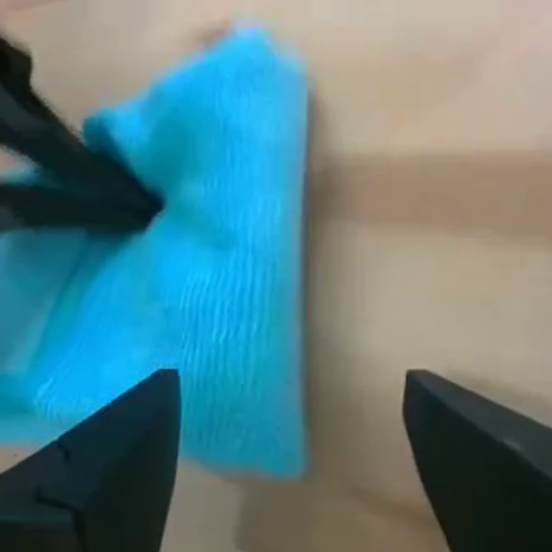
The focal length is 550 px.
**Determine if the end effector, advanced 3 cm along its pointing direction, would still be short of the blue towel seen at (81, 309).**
Yes.

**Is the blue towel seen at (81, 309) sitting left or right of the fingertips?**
Easy: left.

